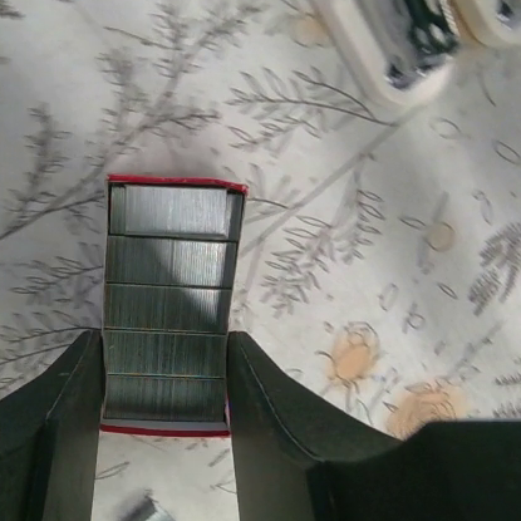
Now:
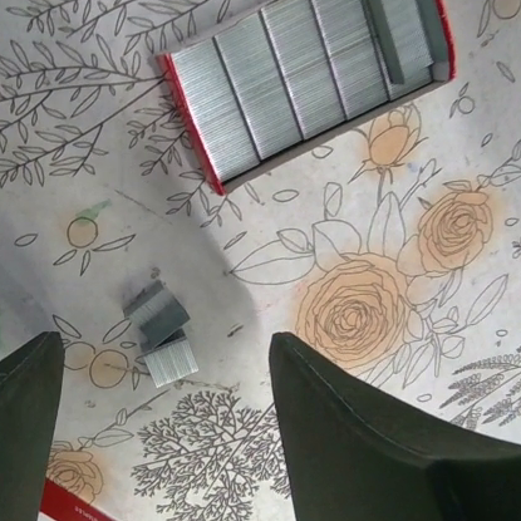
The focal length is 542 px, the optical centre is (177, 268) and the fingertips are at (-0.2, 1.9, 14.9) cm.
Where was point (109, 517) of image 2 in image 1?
out of view
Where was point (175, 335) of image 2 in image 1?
out of view
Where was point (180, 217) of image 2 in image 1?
[168, 443]
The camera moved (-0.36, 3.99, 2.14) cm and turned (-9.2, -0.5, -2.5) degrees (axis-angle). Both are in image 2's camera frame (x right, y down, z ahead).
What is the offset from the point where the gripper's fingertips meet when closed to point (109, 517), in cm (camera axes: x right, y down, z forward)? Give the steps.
Same point in image 1: out of view, so can't triangulate
Estimated depth ≈ 17.6 cm
Right of the camera = (x − centre x) × depth / focal length = (109 − 177) × 17.6 / 542 = -2.2 cm
Down from the camera = (y − centre y) × depth / focal length = (517 − 268) × 17.6 / 542 = 8.1 cm
From the fingertips = (right, down, depth) − fingertips = (-2.2, 8.1, 17.6) − (-0.2, 1.9, 14.9) = (-2.0, 6.2, 2.7) cm
Between the fingers? no
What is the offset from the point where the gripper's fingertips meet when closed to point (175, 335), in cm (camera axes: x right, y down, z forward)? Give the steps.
Same point in image 1: out of view, so can't triangulate
Estimated depth ≈ 15.6 cm
Right of the camera = (x − centre x) × depth / focal length = (175 − 177) × 15.6 / 542 = -0.1 cm
Down from the camera = (y − centre y) × depth / focal length = (335 − 268) × 15.6 / 542 = 1.9 cm
From the fingertips = (right, down, depth) − fingertips = (-0.1, 1.9, 15.6) − (-0.2, 1.9, 14.9) = (0.1, 0.0, 0.7) cm
Between the fingers? yes
